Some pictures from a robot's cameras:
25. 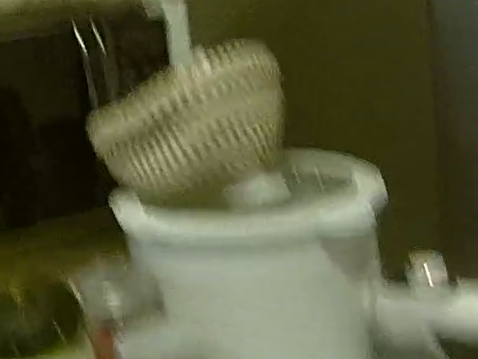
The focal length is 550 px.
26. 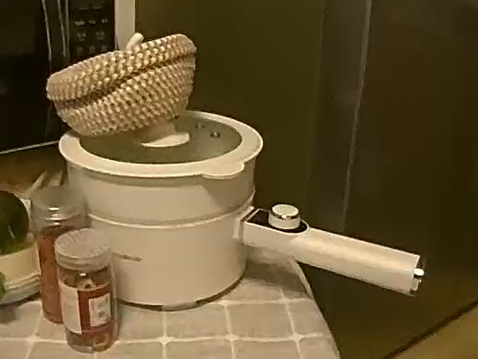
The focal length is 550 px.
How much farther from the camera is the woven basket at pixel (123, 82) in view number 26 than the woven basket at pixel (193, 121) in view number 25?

0.140 m

